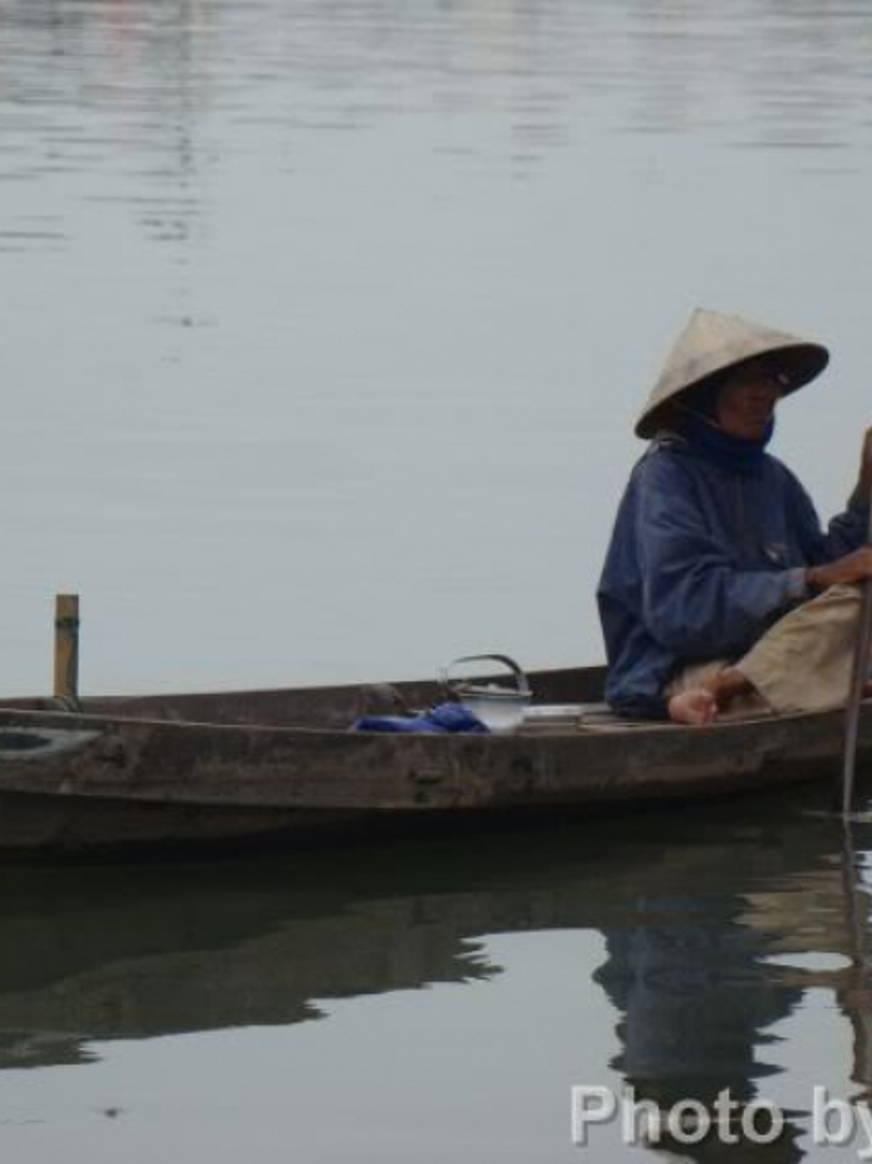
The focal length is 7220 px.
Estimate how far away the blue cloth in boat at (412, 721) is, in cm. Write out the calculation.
Opposite edges: (352, 724), (484, 724)
Physical size ≈ 34.6 cm
Size in pixels = 484 - 352 = 132 px
Depth = focal length · physical size / size in pixels = 7220 · 34.6 / 132 = 1892.5 cm
